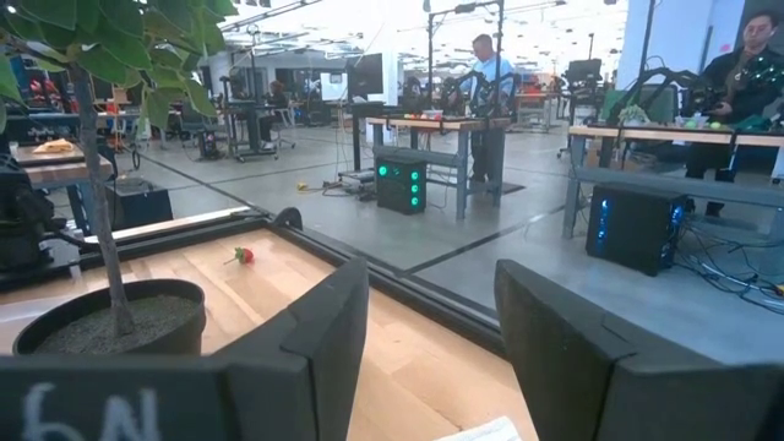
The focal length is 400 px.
Input: Is it an upward or downward move in the gripper's image to point at the black pot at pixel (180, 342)?
Output: down
Input: What's the approach-axis offset to the potted plant at pixel (129, 42) from the fingertips? Report lengths in cm. Round it. Number only.
Output: 13
Input: Would the gripper still be short of the black pot after advancing 10 cm in the direction it points? True or false?
Output: true
Input: Sideways adjustment for the potted plant at pixel (129, 42)? Report lengths in cm. Round it. Number only. Use signs: + is right.
Output: -15
Input: Should you shift left or right to be lined up with the black pot?
Output: left
